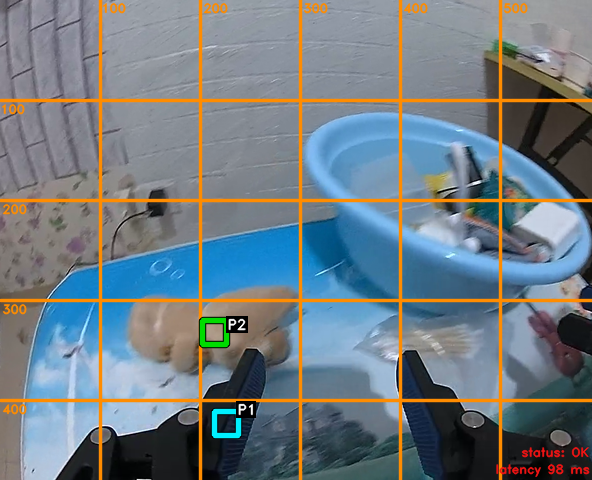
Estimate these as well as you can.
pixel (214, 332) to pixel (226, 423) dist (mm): 106
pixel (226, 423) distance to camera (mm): 72
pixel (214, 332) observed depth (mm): 174
